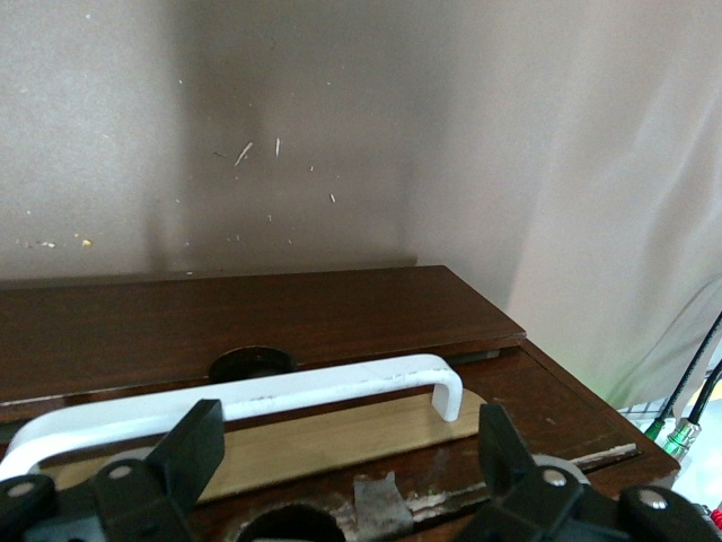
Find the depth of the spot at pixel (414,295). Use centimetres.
29.0 cm
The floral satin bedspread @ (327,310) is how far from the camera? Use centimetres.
I can't tell, because I don't see any floral satin bedspread.
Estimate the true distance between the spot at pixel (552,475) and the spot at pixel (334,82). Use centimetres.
24.0 cm
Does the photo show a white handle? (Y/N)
Y
